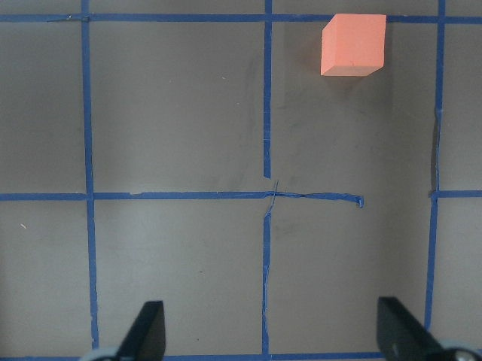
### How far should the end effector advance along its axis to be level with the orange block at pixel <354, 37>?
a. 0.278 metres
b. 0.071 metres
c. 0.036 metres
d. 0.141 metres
a

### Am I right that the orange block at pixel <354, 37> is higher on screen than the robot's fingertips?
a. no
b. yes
b

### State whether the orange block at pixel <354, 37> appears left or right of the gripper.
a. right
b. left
a

